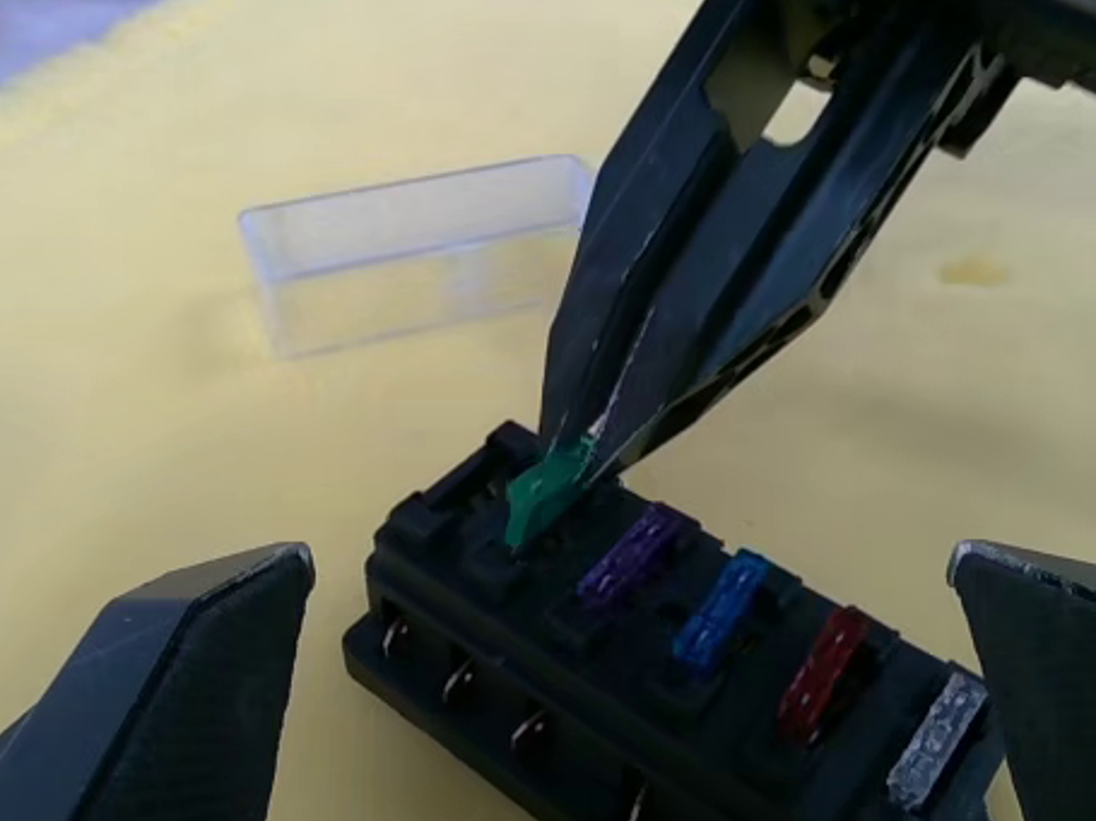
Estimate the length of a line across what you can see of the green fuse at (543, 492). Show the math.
Actual size ≈ 1.5 cm
Edges: (508, 521), (589, 457)
Size in pixels = √((589 - 508)² + (521 - 457)²) = 103 px
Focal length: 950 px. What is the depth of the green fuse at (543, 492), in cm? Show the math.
Depth = focal length · actual size / size in pixels = 950 · 1.5 / 103 = 13.8 cm
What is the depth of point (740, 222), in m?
0.122
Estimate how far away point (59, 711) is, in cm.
6.6
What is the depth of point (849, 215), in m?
0.119
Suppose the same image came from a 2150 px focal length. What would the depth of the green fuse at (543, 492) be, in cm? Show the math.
Depth = focal length · actual size / size in pixels = 2150 · 1.5 / 103 = 31.3 cm
